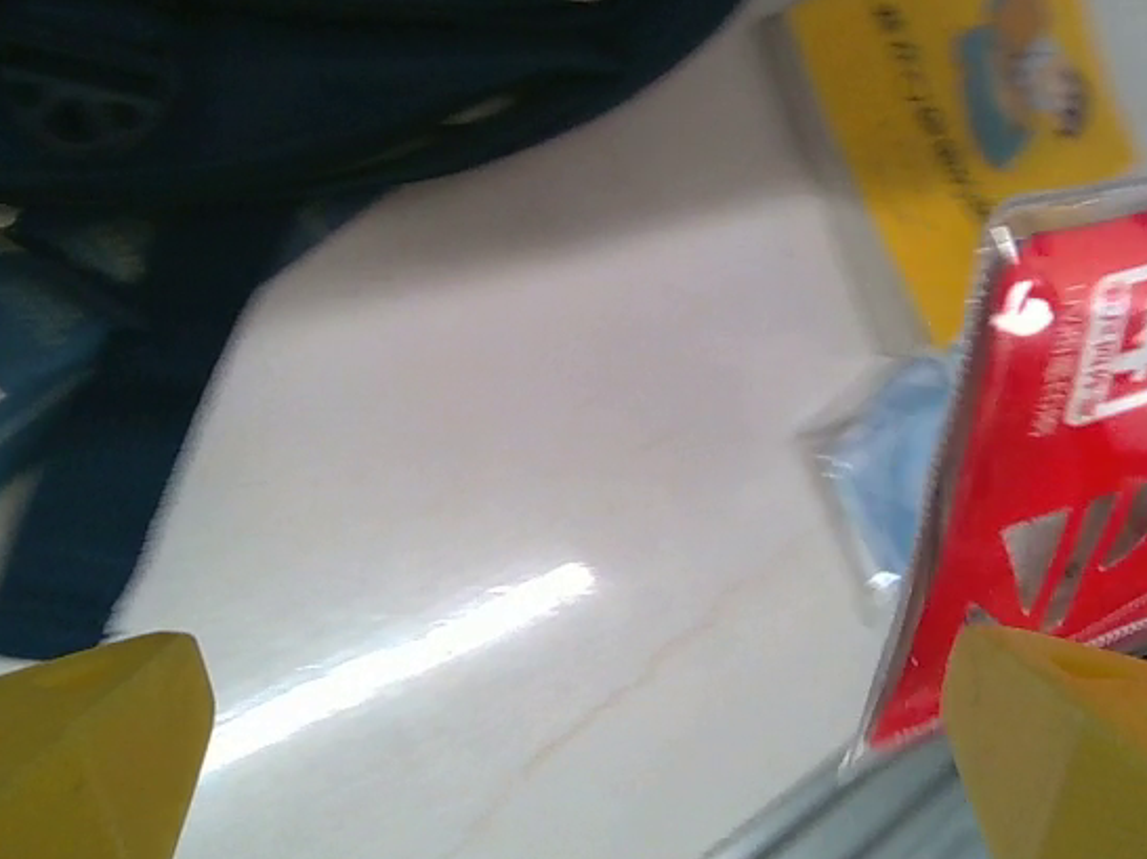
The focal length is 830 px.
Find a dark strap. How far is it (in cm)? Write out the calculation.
Location: (120, 437)
Edges: (72, 400), (179, 449)
Span in pixels = sqrt((179 - 72)^2 + (449 - 400)^2) = 118 px
Real span: about 2.4 cm
Distance from the camera = focal length * real span / span in pixels = 830 * 2.4 / 118 = 16.9 cm
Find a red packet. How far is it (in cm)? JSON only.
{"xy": [1129, 559], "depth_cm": 11.1}
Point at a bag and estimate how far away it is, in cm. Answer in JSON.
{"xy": [204, 49], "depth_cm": 16.0}
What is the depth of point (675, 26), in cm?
21.7
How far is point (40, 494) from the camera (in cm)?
17.2
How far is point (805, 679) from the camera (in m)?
0.310
